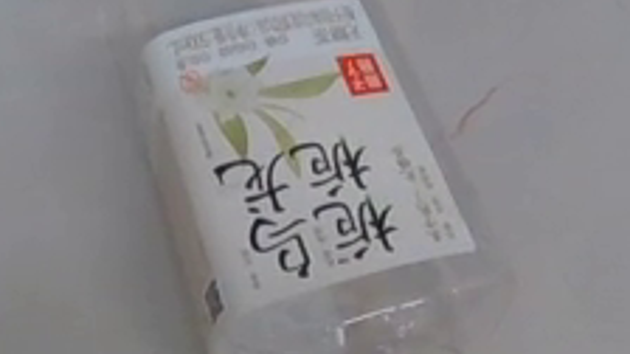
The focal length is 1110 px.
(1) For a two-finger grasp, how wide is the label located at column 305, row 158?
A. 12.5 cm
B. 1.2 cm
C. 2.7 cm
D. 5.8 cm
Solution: D. 5.8 cm
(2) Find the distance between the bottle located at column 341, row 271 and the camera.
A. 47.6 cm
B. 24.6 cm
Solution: B. 24.6 cm
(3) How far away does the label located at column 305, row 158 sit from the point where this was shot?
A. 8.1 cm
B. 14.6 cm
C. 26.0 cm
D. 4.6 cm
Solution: C. 26.0 cm
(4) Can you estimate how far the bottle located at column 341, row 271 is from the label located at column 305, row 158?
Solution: 3.0 cm
